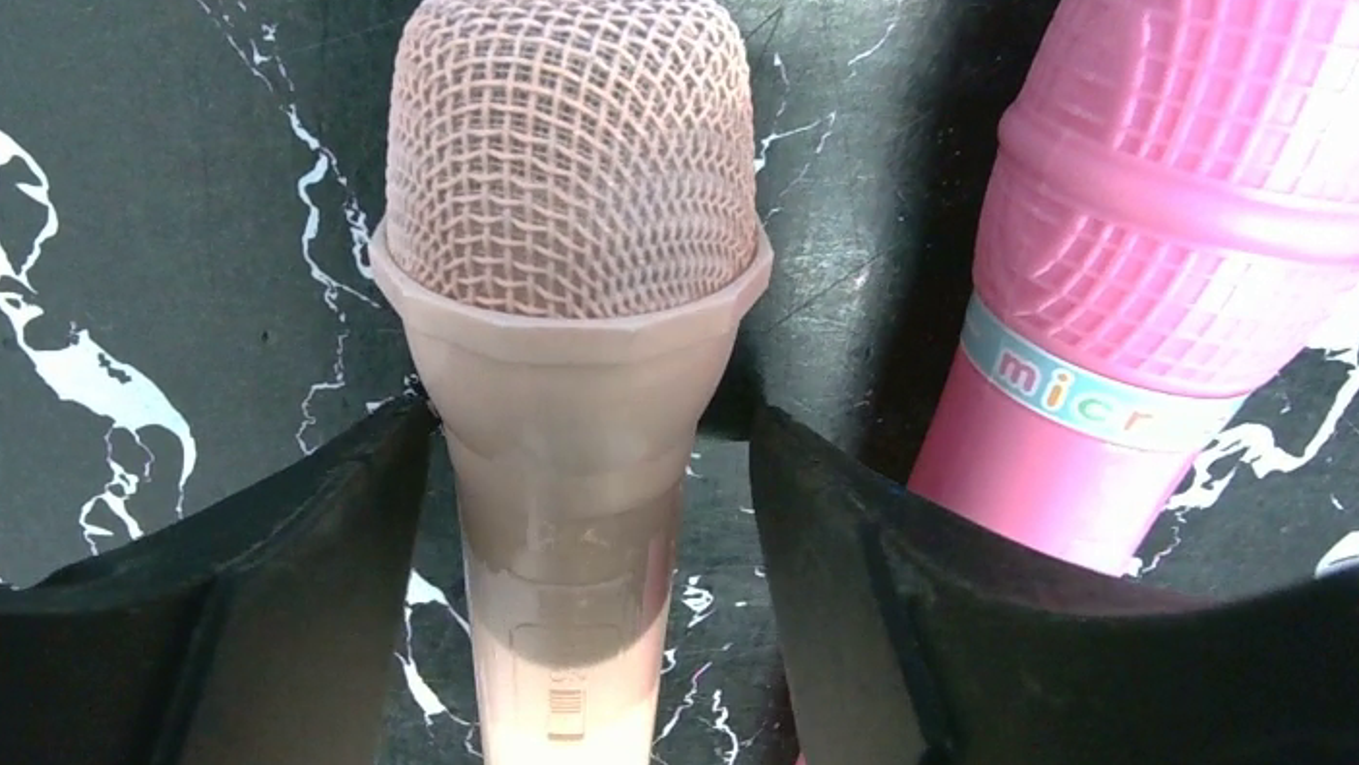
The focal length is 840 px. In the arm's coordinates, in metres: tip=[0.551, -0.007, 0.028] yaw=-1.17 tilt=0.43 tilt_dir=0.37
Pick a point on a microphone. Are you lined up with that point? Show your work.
Microphone: pixel (1208, 175)
Where the gripper would land: (585, 419)
Gap right in the image ≈ 0.069 m
Gap up in the image ≈ 0.057 m
Image right, in the arm's axes = (cos(yaw), sin(yaw)) = (cos(-1.17), sin(-1.17)) = (0.390, -0.921)
Image up, in the arm's axes = (-sin(yaw), cos(yaw)) = (0.921, 0.390)
Move = gap right × image right + gap up × image up = 0.069 × (0.390, -0.921) + 0.057 × (0.921, 0.390) = (0.079, -0.041) m
Target = tip + move = (0.551, -0.007) + (0.079, -0.041) = (0.630, -0.048) m
Distance to move = √(0.079² + (-0.041)²) = 0.089 m
Lined up (within 0.02 m)? 0.089 ≥ 0.02, so no
